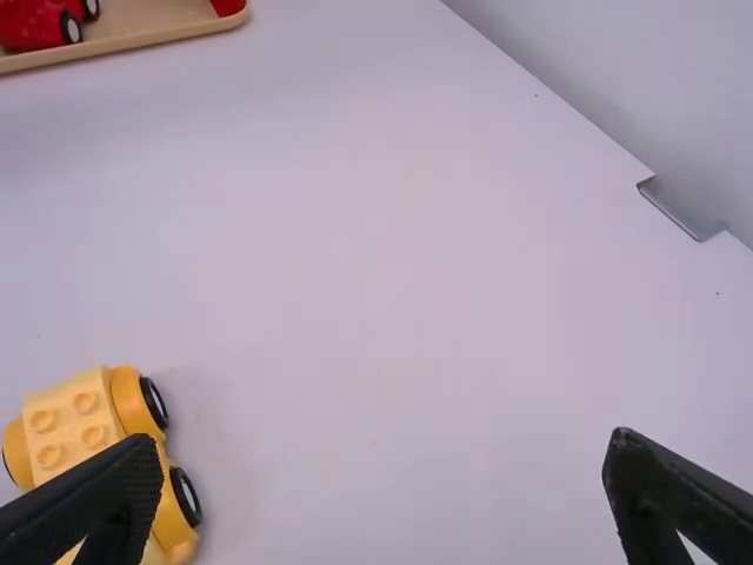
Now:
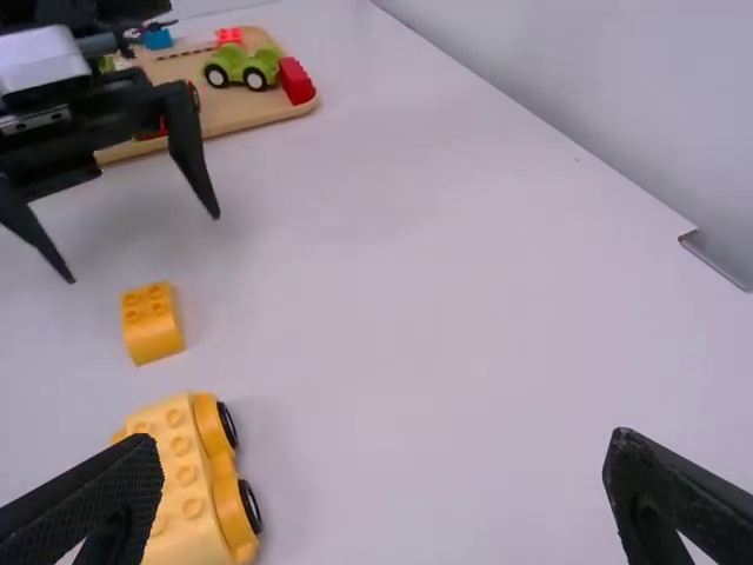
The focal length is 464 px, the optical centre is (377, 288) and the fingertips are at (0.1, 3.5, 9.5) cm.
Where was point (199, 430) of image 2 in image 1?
[119, 415]
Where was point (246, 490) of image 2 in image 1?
[180, 478]
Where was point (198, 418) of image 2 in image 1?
[116, 401]
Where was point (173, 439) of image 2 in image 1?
[86, 429]
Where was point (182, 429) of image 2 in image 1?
[97, 416]
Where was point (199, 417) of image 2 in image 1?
[118, 399]
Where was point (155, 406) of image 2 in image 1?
[60, 390]
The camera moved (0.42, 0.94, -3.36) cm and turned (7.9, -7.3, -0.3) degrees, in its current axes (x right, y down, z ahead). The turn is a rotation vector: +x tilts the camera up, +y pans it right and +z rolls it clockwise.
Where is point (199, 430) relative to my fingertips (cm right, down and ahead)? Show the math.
Same point in image 1: (119, 415)
Lens distortion: small
With the camera's turn undone = (119, 415) rotated by (-7.9, 7.3, 0.3) degrees = (181, 476)
Disparity in y = 476 − 430 = 46 px
Pixels from centre = 476 − 288 = 188 px
Depth = (focal length × move down − pixels from centre × move ahead) ÷ disparity = (464 × 0.94 − 188 × (-3.36)) ÷ 46 = (436.16 − (-631.68)) ÷ 46 = 1067.84 ÷ 46 = 23.2 cm
Right of the camera ≈ -9.1 cm
Down from the camera ≈ 7.2 cm
From the fingertips = (right, down, depth) − fingertips = (-9.1, 7.2, 23.2) − (0.1, 3.5, 9.5) = (-9.2, 3.7, 13.7) cm
Would closing now pinch that exact spot? no
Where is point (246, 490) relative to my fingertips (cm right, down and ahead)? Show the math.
Same point in image 1: (180, 478)
Lens distortion: small
With the camera's turn undone = (180, 478) rotated by (-7.9, 7.3, 0.3) degrees = (235, 546)
Disparity in y = 546 − 490 = 56 px
Pixels from centre = 546 − 288 = 258 px
Depth = (focal length × move down − pixels from centre × move ahead) ÷ disparity = (464 × 0.94 − 258 × (-3.36)) ÷ 56 = (436.16 − (-866.88)) ÷ 56 = 1303.04 ÷ 56 = 23.3 cm
Right of the camera = (x − centre x) × depth ÷ focal length = (246 − 377) × 23.3 ÷ 464 = -6.6 cm
Down from the camera = (y − centre y) × depth ÷ focal length = (490 − 288) × 23.3 ÷ 464 = 10.1 cm
From the fingertips = (right, down, depth) − fingertips = (-6.6, 10.1, 23.3) − (0.1, 3.5, 9.5) = (-6.7, 6.6, 13.8) cm
Would closing now pinch that exact spot? no
